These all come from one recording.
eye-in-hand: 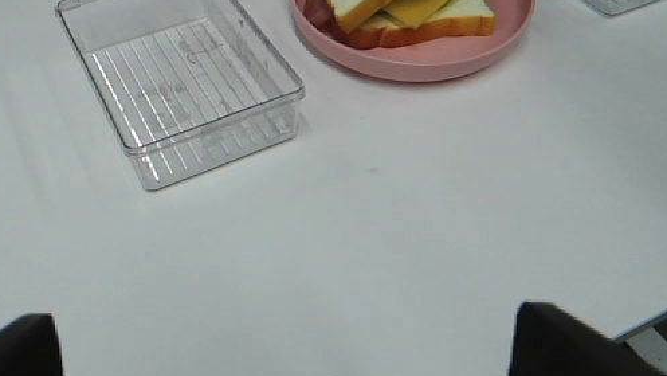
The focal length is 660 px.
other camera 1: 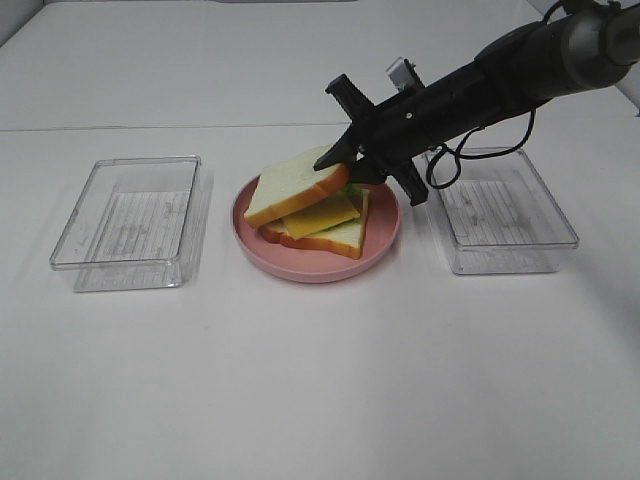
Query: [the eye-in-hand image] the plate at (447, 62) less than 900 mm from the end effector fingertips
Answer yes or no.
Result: Yes.
